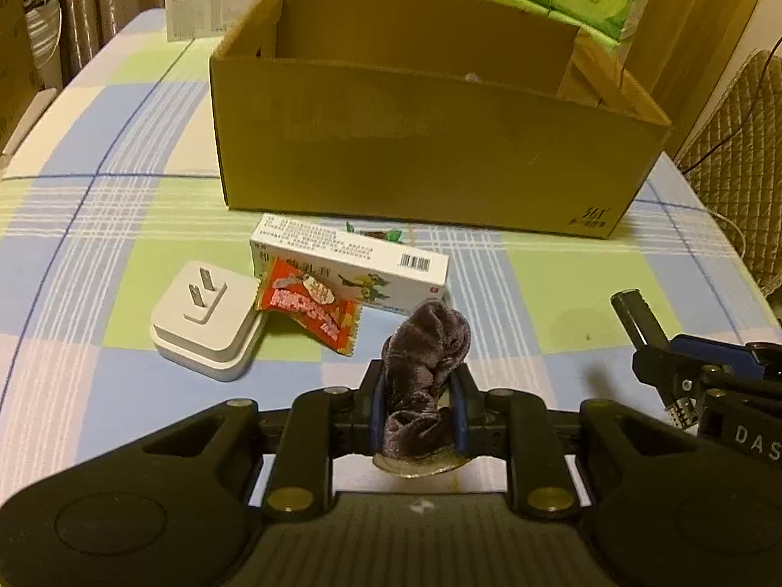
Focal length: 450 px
Q1. To put the white plug adapter at pixel (205, 330) at the image centre by turning the camera, should the camera turn left or right?
A1. left

Q2. Suppose the photo fades out column by column, beginning on the right. Is the white plug adapter at pixel (205, 330) gone before the middle of the picture?
A2. no

Q3. Taking x as the pixel column, increasing rightward, which object would argmin over x return: the dark purple velvet scrunchie at pixel (425, 362) or the red snack packet at pixel (306, 306)?
A3. the red snack packet

Q4. Which of the dark purple velvet scrunchie at pixel (425, 362) or the red snack packet at pixel (306, 306) would come nearer the other if slid rightward in the camera's view?
A4. the red snack packet

